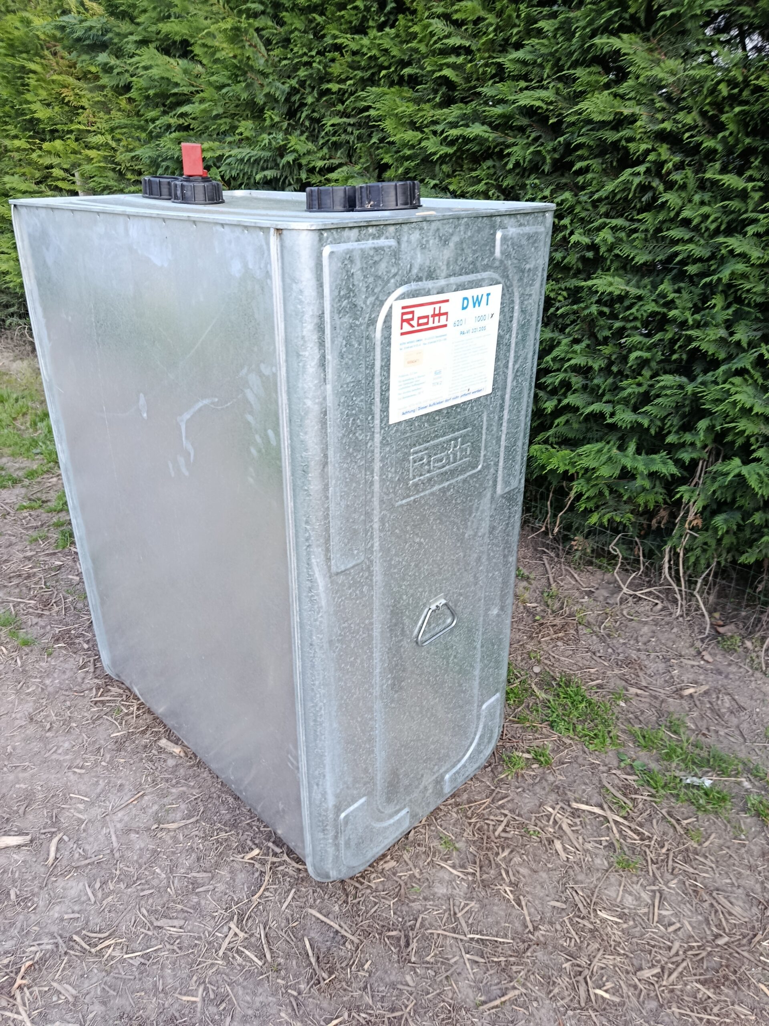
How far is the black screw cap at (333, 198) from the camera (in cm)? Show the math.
Opposite edges: (306, 199), (355, 198)
Actual size ~ 10.2 cm
Size in the image = sqrt((355 - 306)**2 + (199 - 198)**2) = 49 px
Focal length ~ 710 px
Distance from the camera = focal length * actual size / size in the image = 710 * 10.2 / 49 = 147.8 cm
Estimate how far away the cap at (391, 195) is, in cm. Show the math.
Opposite edges: (355, 197), (419, 194)
Actual size ~ 12.2 cm
Size in the image = sqrt((419 - 355)**2 + (197 - 194)**2) = 64 px
Distance from the camera = focal length * actual size / size in the image = 710 * 12.2 / 64 = 135.3 cm
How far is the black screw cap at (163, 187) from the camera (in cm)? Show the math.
Opposite edges: (141, 178), (179, 180)
Actual size ~ 10.0 cm
Size in the image = sqrt((179 - 141)**2 + (180 - 178)**2) = 38 px
Distance from the camera = focal length * actual size / size in the image = 710 * 10.0 / 38 = 186.8 cm
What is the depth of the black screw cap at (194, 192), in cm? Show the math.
Opposite edges: (171, 190), (222, 190)
Actual size ~ 12.5 cm
Size in the image = 222 - 171 = 51 px
Distance from the camera = focal length * actual size / size in the image = 710 * 12.5 / 51 = 174.0 cm
